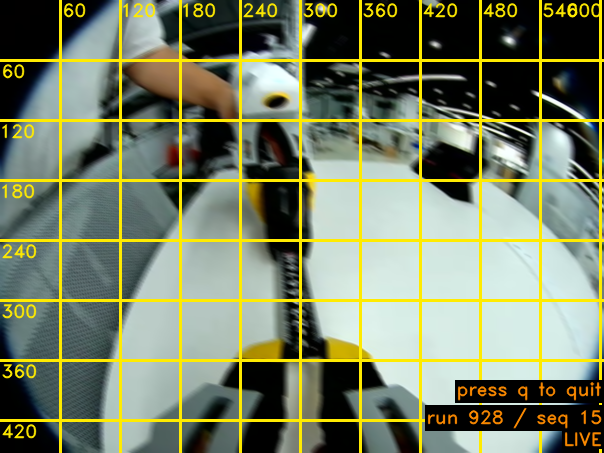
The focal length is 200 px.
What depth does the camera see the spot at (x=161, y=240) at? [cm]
I'd say 25.9 cm.
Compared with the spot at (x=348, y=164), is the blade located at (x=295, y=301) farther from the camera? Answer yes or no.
no
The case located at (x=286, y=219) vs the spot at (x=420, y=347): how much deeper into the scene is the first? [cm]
Close to 6.2 cm.
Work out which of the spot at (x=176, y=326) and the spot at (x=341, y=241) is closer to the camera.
The spot at (x=176, y=326), I think.
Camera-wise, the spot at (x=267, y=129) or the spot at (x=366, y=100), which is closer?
It's the spot at (x=267, y=129).
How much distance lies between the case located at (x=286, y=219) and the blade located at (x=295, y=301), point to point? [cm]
roughly 7.6 cm
